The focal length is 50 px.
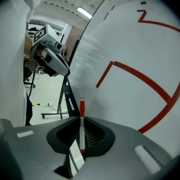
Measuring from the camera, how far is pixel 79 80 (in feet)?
0.783

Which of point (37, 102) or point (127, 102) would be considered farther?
point (37, 102)

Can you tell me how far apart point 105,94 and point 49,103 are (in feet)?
3.950

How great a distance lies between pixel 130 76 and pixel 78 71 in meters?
0.233

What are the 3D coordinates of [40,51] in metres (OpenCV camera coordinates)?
(-0.145, -0.122, 0.098)

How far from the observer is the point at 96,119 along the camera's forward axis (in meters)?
0.095

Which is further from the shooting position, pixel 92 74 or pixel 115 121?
pixel 92 74

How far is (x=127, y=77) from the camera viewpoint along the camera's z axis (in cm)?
9.4

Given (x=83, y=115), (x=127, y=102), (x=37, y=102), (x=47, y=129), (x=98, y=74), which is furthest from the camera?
(x=37, y=102)

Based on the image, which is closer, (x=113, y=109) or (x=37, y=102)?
(x=113, y=109)

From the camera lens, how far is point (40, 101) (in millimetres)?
823

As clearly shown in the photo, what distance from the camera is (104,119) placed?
0.122 meters

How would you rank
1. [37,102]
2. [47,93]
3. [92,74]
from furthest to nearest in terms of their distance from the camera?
[47,93], [37,102], [92,74]

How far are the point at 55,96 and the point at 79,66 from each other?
120.6cm

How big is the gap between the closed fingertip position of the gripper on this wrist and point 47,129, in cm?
7.0

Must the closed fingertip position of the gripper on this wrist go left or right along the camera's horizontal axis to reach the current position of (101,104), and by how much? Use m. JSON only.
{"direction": "right", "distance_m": 0.052}

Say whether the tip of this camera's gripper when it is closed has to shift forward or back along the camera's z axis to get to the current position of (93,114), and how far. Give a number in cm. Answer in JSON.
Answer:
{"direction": "forward", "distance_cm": 4.7}

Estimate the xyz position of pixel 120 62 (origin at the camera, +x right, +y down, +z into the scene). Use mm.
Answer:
(70, -61, 104)

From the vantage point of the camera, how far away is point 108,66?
130 mm

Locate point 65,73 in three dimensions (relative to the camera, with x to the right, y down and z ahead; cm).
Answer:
(-7.4, -4.9, 14.5)

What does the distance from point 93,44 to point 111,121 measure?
10.62 inches

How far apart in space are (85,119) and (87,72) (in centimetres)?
16.2

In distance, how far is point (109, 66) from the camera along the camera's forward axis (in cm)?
12.7

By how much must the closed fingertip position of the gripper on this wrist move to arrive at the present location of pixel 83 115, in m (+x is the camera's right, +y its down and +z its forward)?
(0.008, 0.008, 0.011)

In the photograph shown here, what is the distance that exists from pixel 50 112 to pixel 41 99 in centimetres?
38.3

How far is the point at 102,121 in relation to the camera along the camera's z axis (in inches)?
3.19

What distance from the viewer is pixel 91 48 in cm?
18.9
